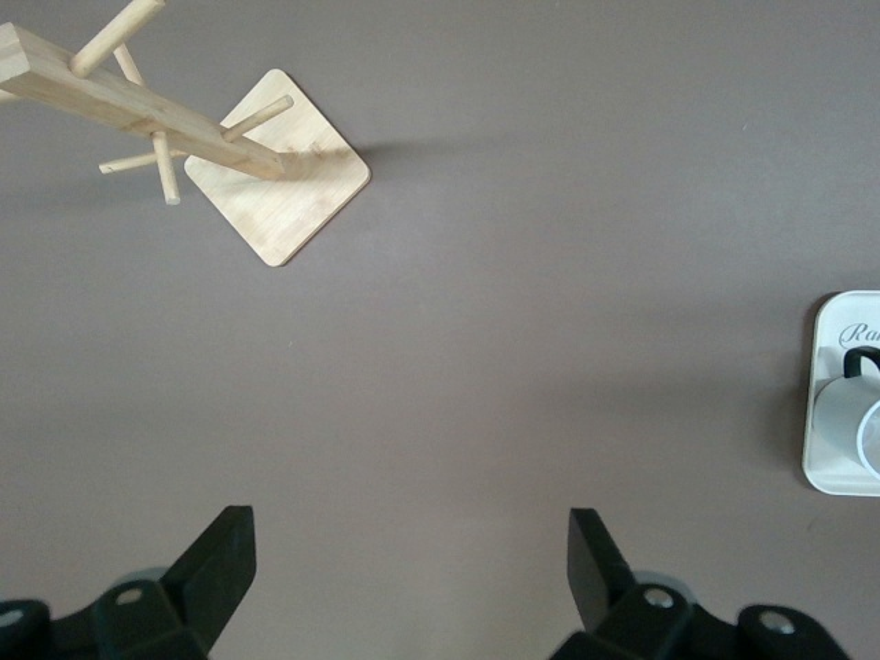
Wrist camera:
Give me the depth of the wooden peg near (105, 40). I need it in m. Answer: 0.283 metres.
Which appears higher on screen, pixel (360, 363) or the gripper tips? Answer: Pixel (360, 363).
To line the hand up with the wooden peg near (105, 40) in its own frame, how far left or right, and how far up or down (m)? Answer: Left 0.172 metres, up 0.209 metres.
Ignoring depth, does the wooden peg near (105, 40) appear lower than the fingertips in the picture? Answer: No.
